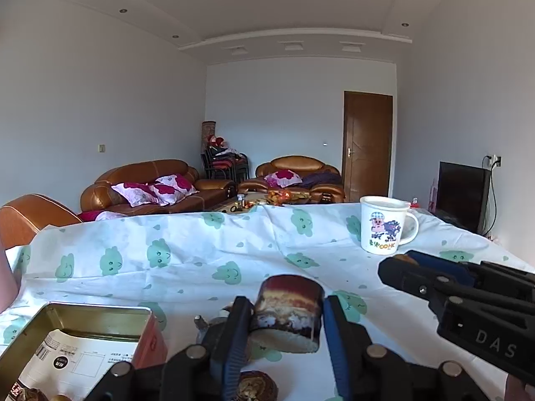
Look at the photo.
Find the true width of the short brown wrapped snack cake near 287,311.
(a) 0.7 centimetres
(b) 3.1 centimetres
(c) 1.5 centimetres
Answer: b
Which is the far one, the open metal tin near 83,314 or the short brown wrapped snack cake near 287,311?
(a) the open metal tin
(b) the short brown wrapped snack cake
Answer: a
how far apart the open metal tin near 83,314 and the short brown wrapped snack cake near 287,311
(a) 23.8 centimetres
(b) 50.8 centimetres
Answer: a
